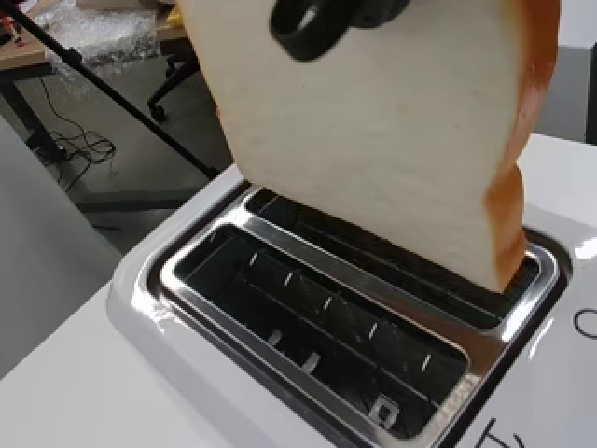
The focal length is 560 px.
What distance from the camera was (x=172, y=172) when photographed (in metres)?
2.385

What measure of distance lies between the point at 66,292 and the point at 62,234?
0.494ft

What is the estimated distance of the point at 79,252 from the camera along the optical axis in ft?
5.071

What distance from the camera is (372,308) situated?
0.226 m

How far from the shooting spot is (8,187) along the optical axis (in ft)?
4.207

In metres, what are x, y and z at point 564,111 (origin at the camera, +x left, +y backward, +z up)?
(-0.592, -1.285, 0.254)

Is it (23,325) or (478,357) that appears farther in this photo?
(23,325)

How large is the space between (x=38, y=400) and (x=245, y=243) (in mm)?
337

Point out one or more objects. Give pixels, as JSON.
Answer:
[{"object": "bread", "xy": [392, 120]}]

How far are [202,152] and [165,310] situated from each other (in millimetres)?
2105

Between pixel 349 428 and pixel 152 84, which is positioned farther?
pixel 152 84

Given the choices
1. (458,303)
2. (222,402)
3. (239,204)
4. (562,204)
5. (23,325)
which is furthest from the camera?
(23,325)

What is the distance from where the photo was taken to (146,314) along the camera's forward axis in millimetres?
249

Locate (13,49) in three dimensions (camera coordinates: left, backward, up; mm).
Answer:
(706, -1403, 429)

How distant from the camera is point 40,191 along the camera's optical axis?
1402 mm

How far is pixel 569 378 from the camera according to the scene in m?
0.177

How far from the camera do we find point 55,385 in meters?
0.510

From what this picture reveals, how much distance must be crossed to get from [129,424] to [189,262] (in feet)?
0.814
